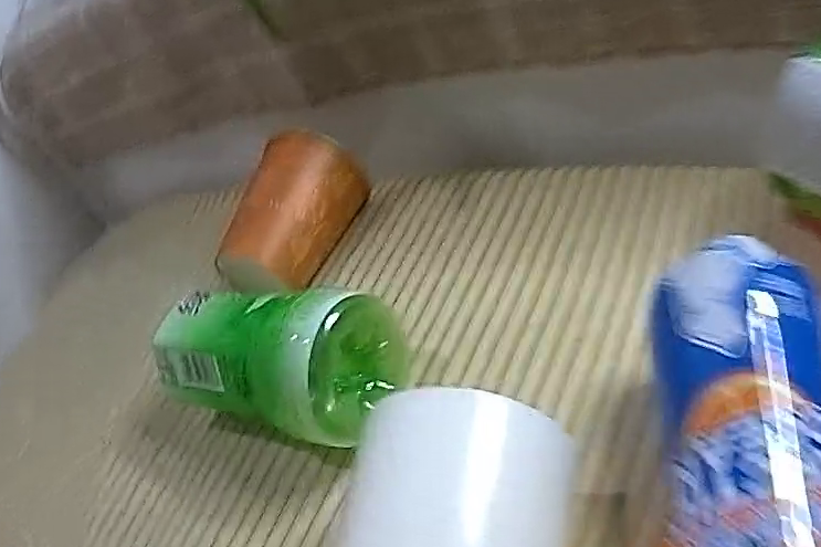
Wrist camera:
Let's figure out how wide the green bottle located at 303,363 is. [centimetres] 5.7 centimetres
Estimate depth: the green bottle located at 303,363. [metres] 0.256 metres
